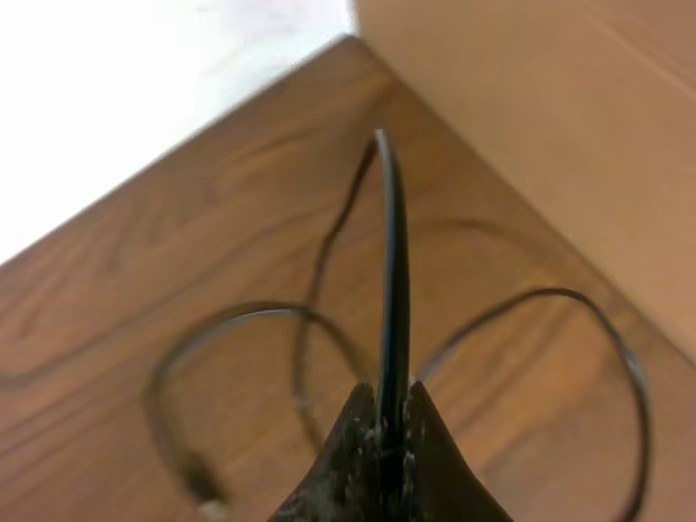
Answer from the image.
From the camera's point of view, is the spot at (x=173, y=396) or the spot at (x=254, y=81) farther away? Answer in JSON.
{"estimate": "spot at (x=254, y=81)"}
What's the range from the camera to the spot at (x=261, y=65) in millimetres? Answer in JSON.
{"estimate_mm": 386}
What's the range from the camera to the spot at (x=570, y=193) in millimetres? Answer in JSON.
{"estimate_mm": 300}
